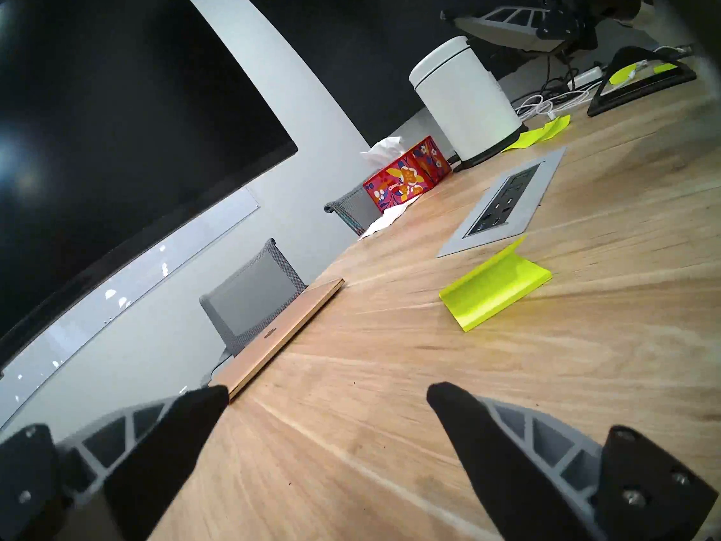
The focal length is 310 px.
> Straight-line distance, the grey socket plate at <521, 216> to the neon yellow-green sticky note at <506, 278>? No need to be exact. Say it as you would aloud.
one hundred thirty-three millimetres
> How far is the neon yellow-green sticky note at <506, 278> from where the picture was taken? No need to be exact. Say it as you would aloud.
two hundred forty-six millimetres
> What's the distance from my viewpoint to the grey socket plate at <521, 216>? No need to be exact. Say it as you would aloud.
three hundred twenty-nine millimetres
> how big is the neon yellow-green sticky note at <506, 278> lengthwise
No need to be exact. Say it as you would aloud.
seventy-seven millimetres
